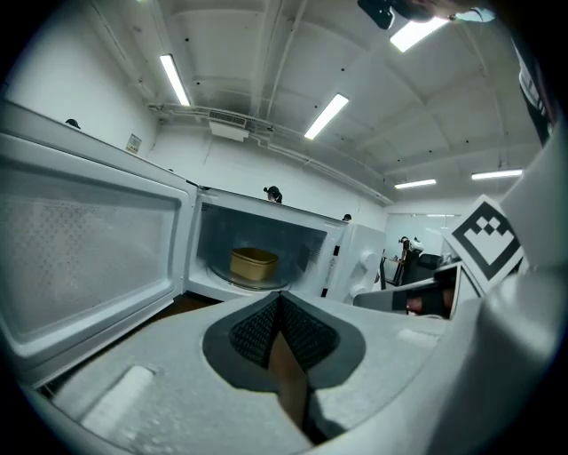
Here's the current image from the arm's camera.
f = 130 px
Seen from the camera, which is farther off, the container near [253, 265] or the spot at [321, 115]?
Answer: the spot at [321, 115]
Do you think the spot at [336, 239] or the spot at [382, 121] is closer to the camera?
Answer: the spot at [336, 239]
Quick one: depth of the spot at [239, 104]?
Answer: 99.0 inches
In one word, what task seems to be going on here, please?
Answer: Microwaving
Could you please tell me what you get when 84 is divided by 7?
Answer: 84 divided by 7 is 12.
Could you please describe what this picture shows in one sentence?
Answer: A wide-angle view from a gripper shows an open microwave with a yellowish-tan container inside, in a large white room with bright ceiling lights and a few people in the background.
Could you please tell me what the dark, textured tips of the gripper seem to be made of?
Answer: They seem to be made of rubber or a similar flexible material.
